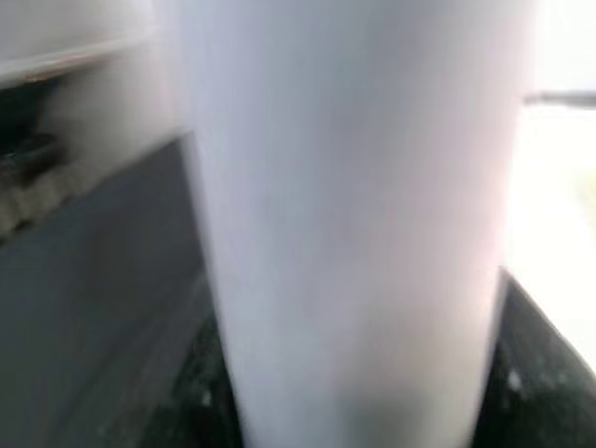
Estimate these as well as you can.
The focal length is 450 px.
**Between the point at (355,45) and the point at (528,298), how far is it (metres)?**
Roughly 0.046 metres in a straight line.

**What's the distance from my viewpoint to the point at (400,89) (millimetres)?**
Approximately 45 millimetres.

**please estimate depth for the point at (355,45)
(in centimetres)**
The point at (355,45) sits about 4.3 centimetres away.

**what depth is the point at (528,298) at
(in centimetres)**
Approximately 6.6 centimetres.

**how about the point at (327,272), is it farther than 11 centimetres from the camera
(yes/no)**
no

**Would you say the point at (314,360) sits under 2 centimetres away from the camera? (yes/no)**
no

